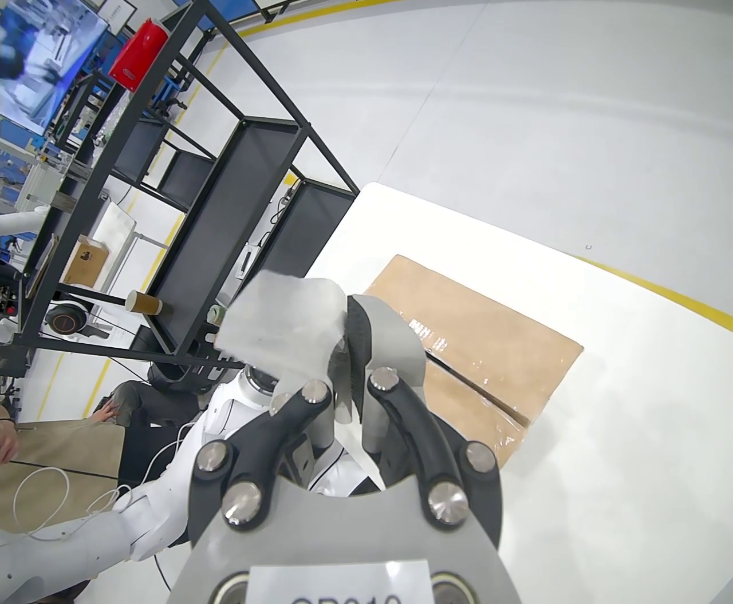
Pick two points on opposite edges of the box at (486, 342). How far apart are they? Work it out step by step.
Physical size: about 29.9 cm
Edge pixels: (382, 272), (555, 388)
Size in pixels = sqrt((555 - 382)^2 + (388 - 272)^2) = 208 px
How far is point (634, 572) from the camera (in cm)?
35.0
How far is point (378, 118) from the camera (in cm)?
172.9
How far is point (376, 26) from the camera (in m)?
2.001
